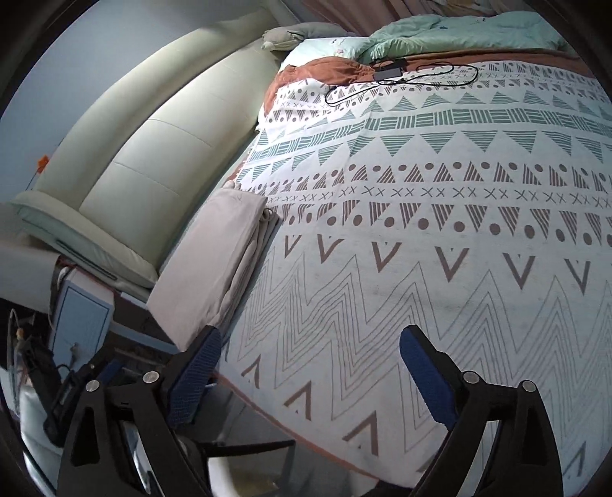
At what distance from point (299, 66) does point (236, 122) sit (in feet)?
1.180

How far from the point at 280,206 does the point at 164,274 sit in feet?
1.116

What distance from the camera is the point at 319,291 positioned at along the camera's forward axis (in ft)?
0.944

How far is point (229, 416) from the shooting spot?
0.789 metres

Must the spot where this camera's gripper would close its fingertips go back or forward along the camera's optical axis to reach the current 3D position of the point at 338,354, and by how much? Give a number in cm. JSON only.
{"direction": "forward", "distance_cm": 10.2}

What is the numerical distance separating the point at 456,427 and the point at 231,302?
338mm

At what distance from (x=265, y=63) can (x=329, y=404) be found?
1.329m

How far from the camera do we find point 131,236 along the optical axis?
609 mm

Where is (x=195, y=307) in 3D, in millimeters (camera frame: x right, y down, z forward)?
(-193, 74, 364)

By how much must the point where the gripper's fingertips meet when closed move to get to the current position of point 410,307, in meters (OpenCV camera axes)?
(0.099, 0.007, 0.087)

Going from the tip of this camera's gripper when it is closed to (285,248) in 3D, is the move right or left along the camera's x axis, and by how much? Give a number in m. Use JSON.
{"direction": "left", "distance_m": 0.039}

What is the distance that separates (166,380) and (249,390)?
235 millimetres

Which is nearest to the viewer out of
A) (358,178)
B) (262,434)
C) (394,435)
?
(394,435)

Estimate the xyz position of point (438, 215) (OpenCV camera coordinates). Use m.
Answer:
(0.154, -0.057, 0.248)

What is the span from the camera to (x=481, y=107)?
0.932 ft

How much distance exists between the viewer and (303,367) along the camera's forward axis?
0.245m

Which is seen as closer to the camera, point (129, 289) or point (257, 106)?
point (129, 289)

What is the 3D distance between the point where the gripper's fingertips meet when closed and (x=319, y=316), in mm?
143

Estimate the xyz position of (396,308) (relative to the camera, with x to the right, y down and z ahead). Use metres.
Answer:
(0.088, 0.045, 0.224)

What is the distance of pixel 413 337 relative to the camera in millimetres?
94

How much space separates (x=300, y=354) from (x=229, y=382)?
0.129 metres

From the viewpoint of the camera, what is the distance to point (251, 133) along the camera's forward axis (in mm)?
905

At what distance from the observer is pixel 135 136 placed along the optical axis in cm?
58.3

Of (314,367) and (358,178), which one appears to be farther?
(358,178)

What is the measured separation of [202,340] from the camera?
93 mm

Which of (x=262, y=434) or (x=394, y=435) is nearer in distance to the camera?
(x=394, y=435)

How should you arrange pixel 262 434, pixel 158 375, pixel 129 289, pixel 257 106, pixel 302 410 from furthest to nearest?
pixel 257 106, pixel 262 434, pixel 129 289, pixel 302 410, pixel 158 375
